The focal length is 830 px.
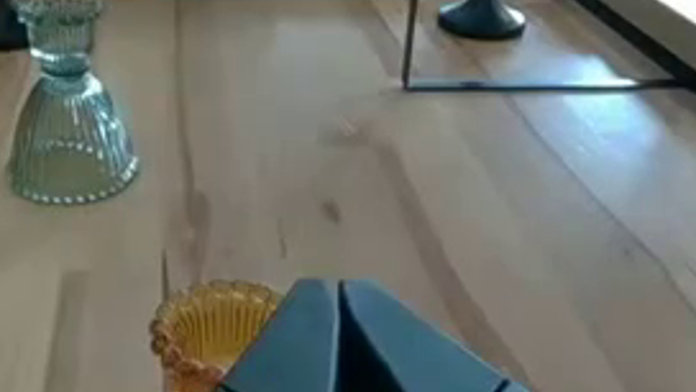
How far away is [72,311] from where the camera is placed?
34.0cm

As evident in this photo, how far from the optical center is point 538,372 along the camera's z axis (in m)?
0.337

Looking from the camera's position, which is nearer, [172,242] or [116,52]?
[172,242]

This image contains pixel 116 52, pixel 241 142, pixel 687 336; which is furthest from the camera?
pixel 116 52

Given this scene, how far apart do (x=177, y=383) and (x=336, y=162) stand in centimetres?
27.9

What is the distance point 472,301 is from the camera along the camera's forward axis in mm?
372

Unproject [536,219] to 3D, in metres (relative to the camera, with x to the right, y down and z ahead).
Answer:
(0.095, 0.011, 0.436)

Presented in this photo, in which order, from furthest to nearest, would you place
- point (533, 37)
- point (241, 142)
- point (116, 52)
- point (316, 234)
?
point (533, 37) → point (116, 52) → point (241, 142) → point (316, 234)

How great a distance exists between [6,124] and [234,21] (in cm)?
22.6

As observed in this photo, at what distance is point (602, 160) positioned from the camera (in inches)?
19.64

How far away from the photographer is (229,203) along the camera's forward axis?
42.2cm

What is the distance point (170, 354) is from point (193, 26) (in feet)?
1.563

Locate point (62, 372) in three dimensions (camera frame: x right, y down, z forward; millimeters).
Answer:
(-109, 67, 309)

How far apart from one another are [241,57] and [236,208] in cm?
19.7

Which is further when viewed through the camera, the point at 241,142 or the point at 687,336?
the point at 241,142

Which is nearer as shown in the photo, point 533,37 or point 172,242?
point 172,242

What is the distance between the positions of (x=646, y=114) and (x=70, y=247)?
379 millimetres

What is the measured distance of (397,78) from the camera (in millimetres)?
577

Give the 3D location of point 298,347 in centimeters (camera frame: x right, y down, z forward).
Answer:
(-0.5, 1.5, 8.3)

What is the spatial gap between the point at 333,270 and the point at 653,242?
6.45 inches

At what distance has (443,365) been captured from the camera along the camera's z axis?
8.1 cm

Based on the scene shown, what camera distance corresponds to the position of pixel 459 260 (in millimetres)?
398

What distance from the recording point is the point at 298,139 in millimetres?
489
